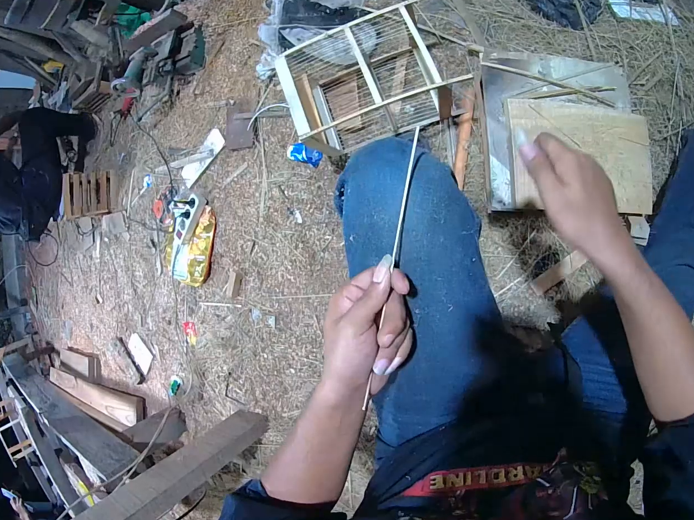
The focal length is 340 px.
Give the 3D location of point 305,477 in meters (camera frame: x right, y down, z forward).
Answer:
(-0.051, 0.240, 0.324)

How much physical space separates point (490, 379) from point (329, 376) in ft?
0.669

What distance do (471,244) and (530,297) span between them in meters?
0.478

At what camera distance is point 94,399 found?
1.347 meters

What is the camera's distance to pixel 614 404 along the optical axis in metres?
0.320

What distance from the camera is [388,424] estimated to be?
42.8cm

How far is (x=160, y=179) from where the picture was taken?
115.2 centimetres

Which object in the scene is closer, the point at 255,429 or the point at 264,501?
the point at 264,501

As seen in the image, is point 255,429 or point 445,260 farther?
point 255,429

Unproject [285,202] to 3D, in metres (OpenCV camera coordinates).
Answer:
(-0.171, -0.162, 0.940)

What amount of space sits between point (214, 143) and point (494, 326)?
993mm

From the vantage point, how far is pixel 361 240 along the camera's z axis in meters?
0.334

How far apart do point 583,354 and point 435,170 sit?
332 mm

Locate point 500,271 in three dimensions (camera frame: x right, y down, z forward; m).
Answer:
(0.348, 0.022, 0.726)

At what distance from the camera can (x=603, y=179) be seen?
0.815ft

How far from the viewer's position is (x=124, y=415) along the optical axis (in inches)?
50.06

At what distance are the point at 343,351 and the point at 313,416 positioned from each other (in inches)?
3.50

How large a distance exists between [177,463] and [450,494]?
2.514 ft

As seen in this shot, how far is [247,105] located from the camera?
0.929 metres

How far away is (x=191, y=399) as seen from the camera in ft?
3.777
